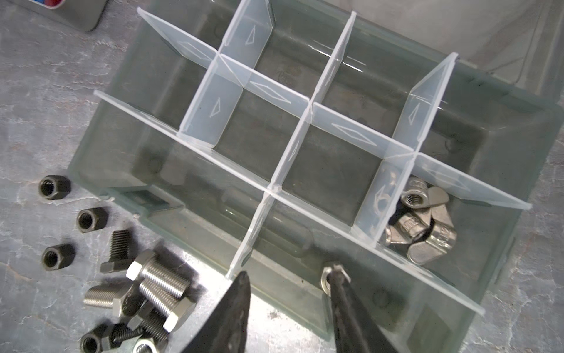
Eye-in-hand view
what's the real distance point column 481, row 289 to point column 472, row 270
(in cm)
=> Approximately 1.2 cm.
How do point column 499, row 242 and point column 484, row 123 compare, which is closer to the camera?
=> Point column 499, row 242.
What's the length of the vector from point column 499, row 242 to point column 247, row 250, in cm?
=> Approximately 16.8 cm.
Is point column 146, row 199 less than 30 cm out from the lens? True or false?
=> True.
